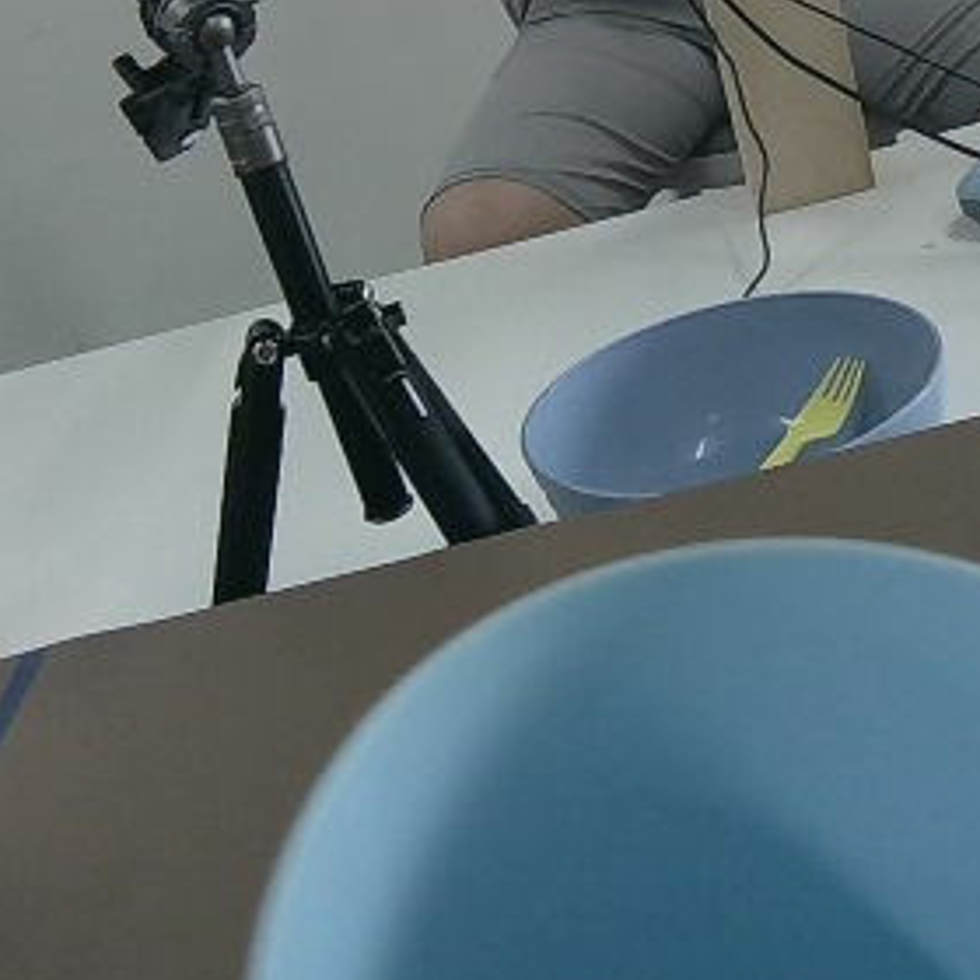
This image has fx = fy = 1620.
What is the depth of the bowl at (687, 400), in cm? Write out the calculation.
Actual size: about 19.6 cm
Opposite edges: (521, 444), (935, 336)
Apparent size = sqrt((935 - 521)^2 + (444 - 336)^2) = 428 px
Depth = focal length * actual size / apparent size = 1620 * 19.6 / 428 = 74.2 cm
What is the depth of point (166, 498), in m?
1.025
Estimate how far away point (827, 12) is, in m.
1.179
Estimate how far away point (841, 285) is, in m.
1.062
